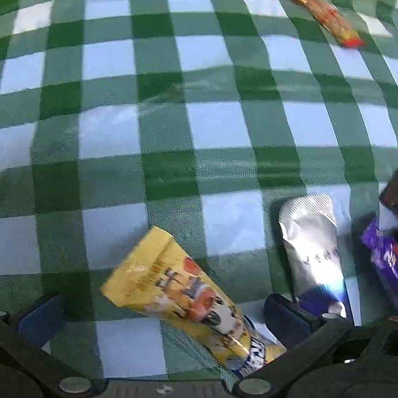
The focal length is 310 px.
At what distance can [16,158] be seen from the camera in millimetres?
147

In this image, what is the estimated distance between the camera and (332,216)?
0.534 ft

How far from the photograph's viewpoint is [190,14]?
0.189 m

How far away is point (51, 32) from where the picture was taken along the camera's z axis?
0.564 feet

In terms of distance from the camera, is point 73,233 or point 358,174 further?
point 358,174

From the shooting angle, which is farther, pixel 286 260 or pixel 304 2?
pixel 304 2

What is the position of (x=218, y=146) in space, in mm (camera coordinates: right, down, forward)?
(11, -28, 164)

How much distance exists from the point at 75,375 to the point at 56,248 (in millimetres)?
95

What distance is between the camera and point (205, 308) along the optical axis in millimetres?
121

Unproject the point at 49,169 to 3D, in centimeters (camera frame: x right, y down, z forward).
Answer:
(-7.9, -1.7, 14.8)

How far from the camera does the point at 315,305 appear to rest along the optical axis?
0.472 ft

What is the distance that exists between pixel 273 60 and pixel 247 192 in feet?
0.321

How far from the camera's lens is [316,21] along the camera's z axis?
207 mm

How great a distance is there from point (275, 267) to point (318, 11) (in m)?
0.210

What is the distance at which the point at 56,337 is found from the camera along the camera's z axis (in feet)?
0.420

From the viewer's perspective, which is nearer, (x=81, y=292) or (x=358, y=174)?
(x=81, y=292)

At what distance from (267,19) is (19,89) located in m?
0.180
